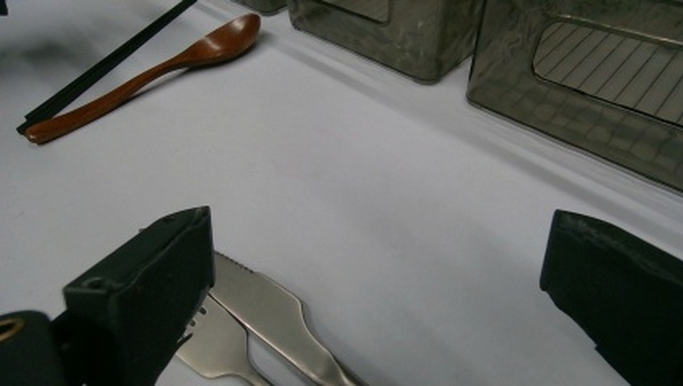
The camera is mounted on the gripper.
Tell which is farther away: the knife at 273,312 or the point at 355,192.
The point at 355,192.

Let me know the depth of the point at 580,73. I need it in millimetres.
195 mm.

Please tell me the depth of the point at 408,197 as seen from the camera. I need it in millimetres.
174 mm.

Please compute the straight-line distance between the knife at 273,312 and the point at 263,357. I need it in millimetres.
17 mm.

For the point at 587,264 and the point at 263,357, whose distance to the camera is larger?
The point at 263,357.

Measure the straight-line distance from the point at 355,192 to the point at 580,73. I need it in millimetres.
144 mm.

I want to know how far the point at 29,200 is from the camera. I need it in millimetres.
200 mm.

